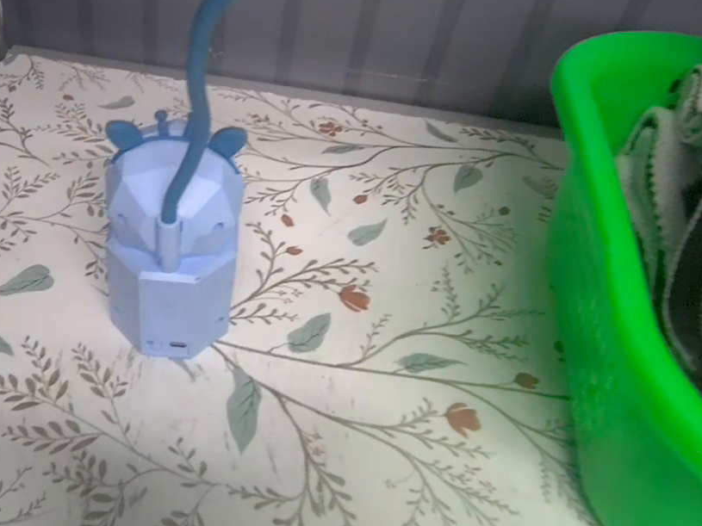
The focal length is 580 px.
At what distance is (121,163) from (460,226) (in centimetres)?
22.2

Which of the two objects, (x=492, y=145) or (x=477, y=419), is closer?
(x=477, y=419)

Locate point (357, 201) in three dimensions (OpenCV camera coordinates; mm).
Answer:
(1, -36, 372)

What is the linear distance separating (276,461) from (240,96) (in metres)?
0.267

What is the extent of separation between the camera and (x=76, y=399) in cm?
23.9

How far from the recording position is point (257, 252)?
32.5 centimetres

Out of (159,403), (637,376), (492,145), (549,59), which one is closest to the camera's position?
(637,376)

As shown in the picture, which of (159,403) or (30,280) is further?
(30,280)

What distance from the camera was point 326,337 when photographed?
29.8cm

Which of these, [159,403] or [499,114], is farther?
[499,114]

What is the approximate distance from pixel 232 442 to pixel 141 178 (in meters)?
0.113

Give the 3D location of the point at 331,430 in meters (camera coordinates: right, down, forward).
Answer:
(-0.011, 0.069, 0.265)

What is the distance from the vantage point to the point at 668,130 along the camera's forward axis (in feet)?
1.114

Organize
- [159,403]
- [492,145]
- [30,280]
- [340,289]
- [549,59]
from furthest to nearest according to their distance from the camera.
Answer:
[549,59], [492,145], [340,289], [30,280], [159,403]

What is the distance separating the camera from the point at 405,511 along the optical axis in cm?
25.0

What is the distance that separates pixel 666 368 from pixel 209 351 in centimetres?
17.1

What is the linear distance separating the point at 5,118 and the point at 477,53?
0.348 m

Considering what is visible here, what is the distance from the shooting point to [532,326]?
335mm

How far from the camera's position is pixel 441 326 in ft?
1.052

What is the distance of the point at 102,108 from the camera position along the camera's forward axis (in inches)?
15.04

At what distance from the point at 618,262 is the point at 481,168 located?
206 mm

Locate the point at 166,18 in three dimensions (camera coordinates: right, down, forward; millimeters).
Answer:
(-144, -182, 435)

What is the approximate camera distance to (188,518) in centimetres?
22.2
